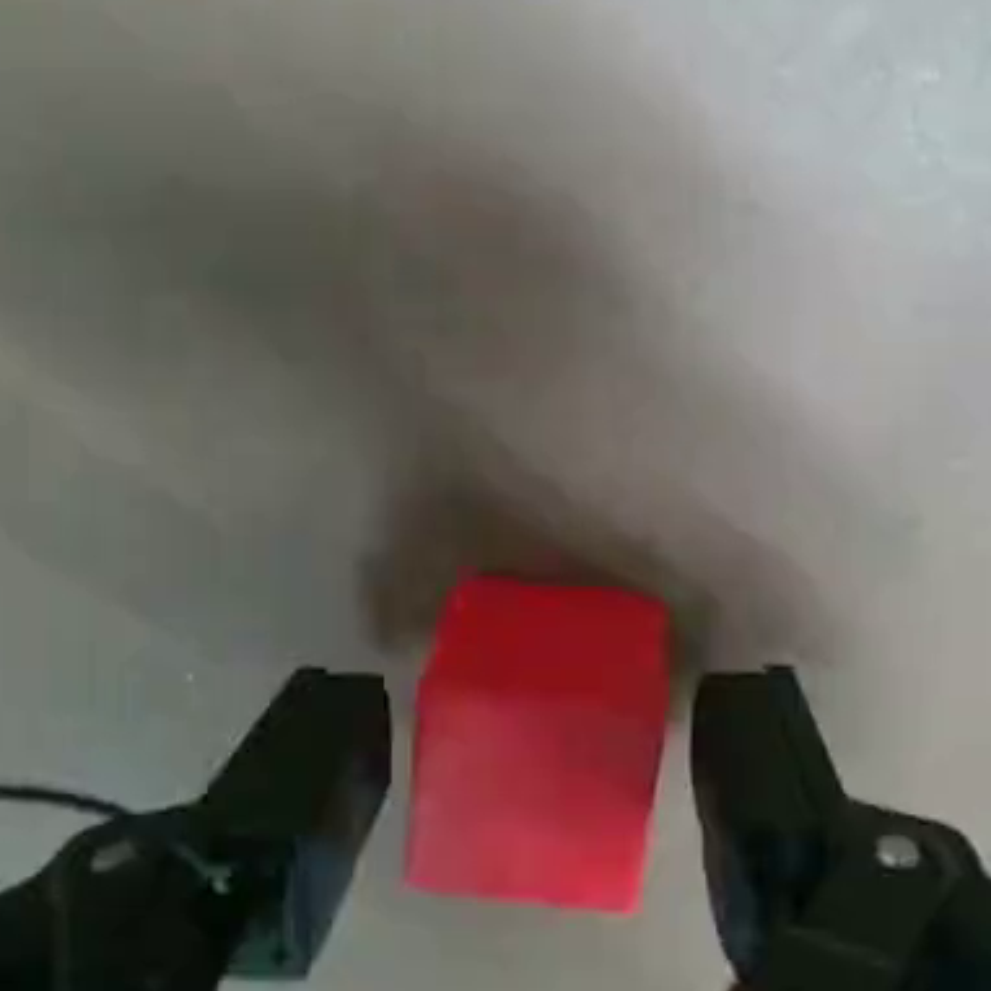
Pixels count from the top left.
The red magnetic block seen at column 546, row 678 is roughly 3.3 cm across.
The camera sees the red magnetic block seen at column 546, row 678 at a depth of 14.1 cm.
